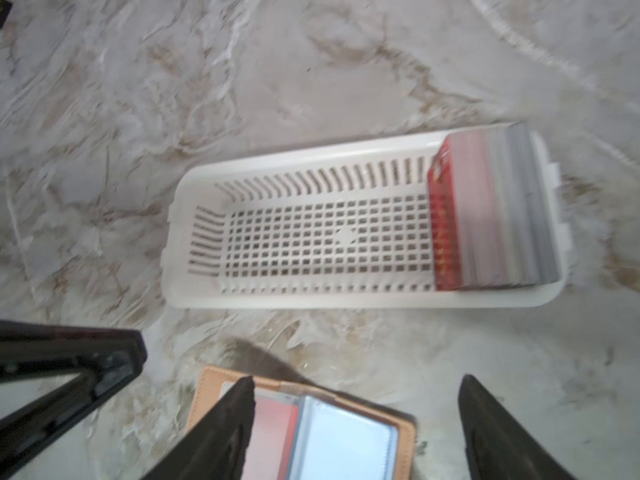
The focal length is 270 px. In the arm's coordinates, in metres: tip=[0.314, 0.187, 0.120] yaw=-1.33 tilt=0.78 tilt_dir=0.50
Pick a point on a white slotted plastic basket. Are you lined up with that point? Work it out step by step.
White slotted plastic basket: at (303, 229)
Where the gripper would land if it went straight down: (394, 357)
Gap right in the image ≈ -0.073 m
Gap up in the image ≈ 0.093 m
Image right, in the arm's axes = (cos(yaw), sin(yaw)) = (cos(-1.33), sin(-1.33)) = (0.238, -0.971)
Image up, in the arm's axes = (-sin(yaw), cos(yaw)) = (0.971, 0.238)
Move = gap right × image right + gap up × image up = -0.073 × (0.238, -0.971) + 0.093 × (0.971, 0.238) = (0.073, 0.093) m
New position = tip + move = (0.314, 0.187) + (0.073, 0.093) = (0.387, 0.280) m
Distance to move = √(0.073² + 0.093²) = 0.118 m
Lined up (within 0.02 m)? 0.118 ≥ 0.02, so no
